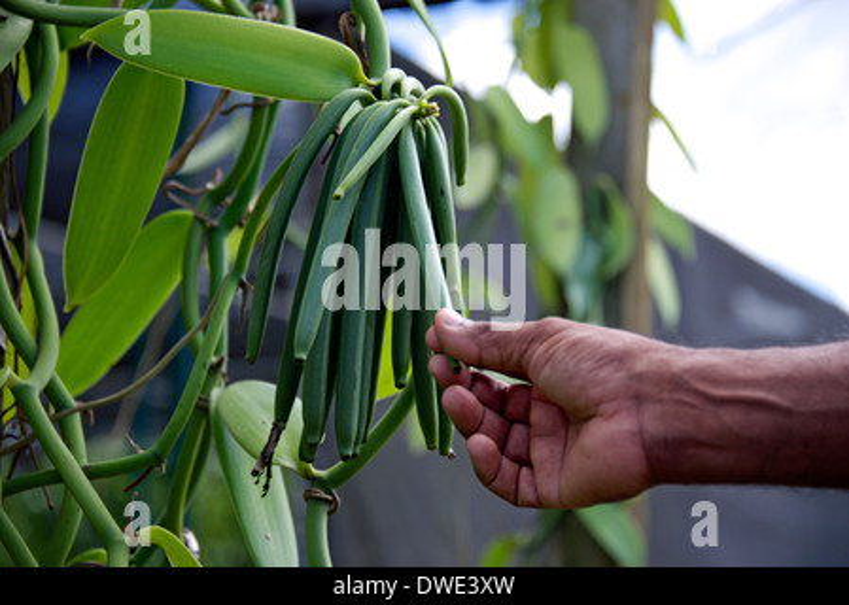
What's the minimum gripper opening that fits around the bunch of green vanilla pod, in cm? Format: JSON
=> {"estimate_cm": 9.3}
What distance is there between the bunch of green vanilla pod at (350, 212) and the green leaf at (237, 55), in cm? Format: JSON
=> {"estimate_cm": 10.8}
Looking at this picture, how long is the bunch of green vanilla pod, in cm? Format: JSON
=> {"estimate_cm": 19.0}
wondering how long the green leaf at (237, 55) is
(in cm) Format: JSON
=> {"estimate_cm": 14.0}
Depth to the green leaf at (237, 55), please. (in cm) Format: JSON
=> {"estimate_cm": 72.1}
